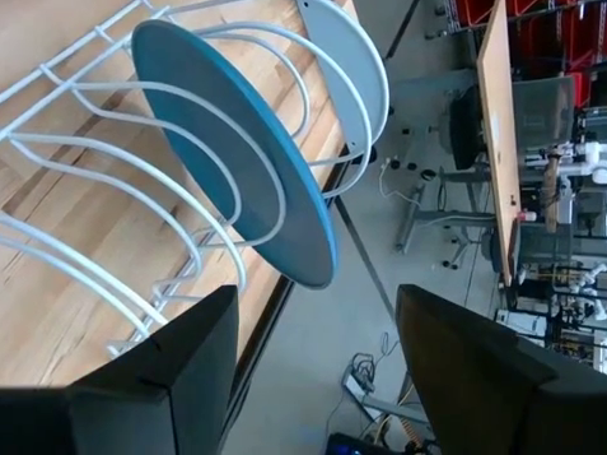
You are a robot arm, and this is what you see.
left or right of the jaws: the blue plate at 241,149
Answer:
left
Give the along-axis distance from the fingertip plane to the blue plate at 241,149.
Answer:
0.205m
